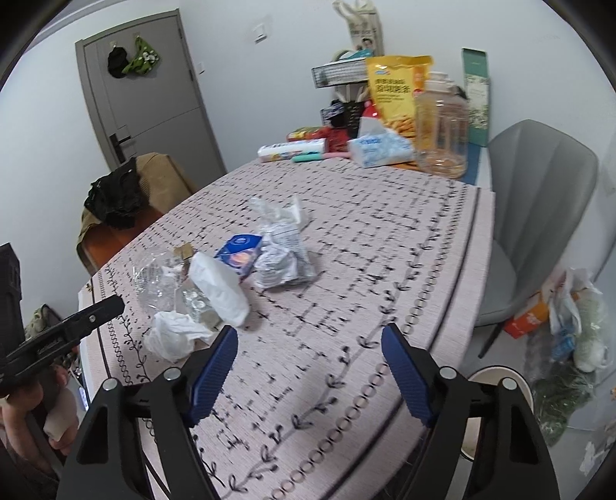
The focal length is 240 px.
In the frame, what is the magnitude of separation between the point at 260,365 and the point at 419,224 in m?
0.285

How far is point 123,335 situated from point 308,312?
0.937 ft

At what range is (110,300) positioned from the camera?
153 millimetres

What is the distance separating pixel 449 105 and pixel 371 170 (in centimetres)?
23.3

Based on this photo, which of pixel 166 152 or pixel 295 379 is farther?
pixel 166 152

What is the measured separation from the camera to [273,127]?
1244mm

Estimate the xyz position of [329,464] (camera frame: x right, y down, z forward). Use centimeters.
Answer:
(1.7, 15.5, 13.3)

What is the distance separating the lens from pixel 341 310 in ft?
0.791

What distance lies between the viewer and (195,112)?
1.451 metres

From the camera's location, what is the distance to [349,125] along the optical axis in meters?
0.773

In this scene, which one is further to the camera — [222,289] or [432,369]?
[222,289]

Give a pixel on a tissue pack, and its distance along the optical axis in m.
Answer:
[379,149], 0.463 m

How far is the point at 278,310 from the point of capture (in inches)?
10.08

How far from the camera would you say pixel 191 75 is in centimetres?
125.8

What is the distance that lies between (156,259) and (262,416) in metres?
0.223

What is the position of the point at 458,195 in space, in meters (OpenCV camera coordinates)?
(0.281, -0.128, 0.363)

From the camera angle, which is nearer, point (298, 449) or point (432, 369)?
point (432, 369)

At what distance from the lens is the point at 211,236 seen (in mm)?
401
